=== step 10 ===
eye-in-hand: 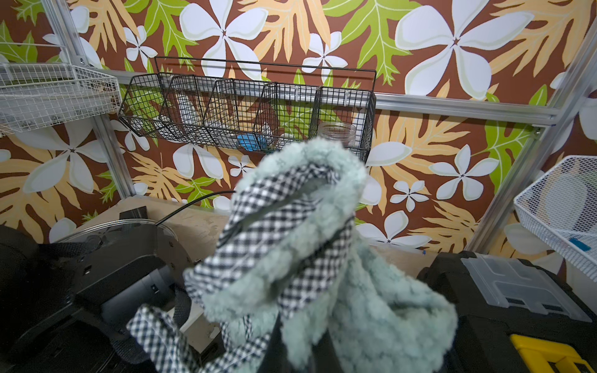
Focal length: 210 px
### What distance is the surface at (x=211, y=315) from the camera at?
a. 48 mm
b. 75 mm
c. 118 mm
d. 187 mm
b

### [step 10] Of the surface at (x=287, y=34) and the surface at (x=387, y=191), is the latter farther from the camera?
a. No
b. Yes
b

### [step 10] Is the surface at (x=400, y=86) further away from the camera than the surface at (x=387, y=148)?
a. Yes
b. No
b

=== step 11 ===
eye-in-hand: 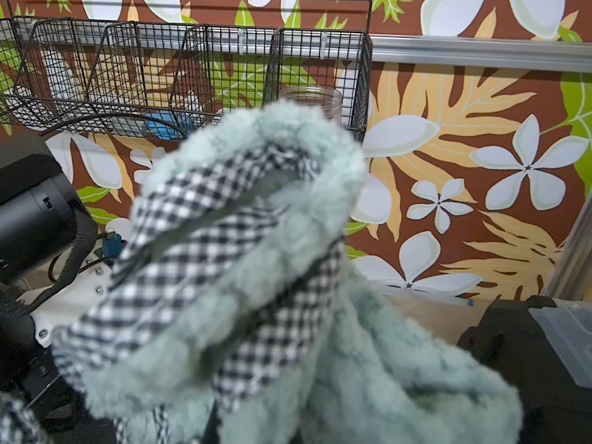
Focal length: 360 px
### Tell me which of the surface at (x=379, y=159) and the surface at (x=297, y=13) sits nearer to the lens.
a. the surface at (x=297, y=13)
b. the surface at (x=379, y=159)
a

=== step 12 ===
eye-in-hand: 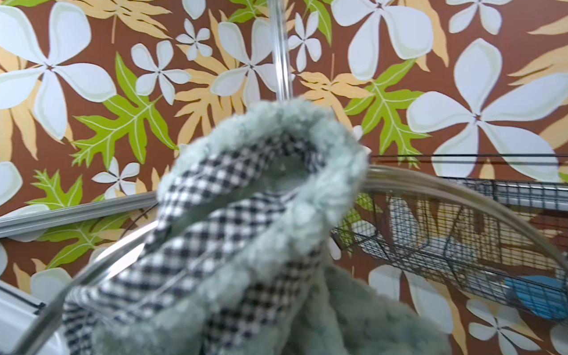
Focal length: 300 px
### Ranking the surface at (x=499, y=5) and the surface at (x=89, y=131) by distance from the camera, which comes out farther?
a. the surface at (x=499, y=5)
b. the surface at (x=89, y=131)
b

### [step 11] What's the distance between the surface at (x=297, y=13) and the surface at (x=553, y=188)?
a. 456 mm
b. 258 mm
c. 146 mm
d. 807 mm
a

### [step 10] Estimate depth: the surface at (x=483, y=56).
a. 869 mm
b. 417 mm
b

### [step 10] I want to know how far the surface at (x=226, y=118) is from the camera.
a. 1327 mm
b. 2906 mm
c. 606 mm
c

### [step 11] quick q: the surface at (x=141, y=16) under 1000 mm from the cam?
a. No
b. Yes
b

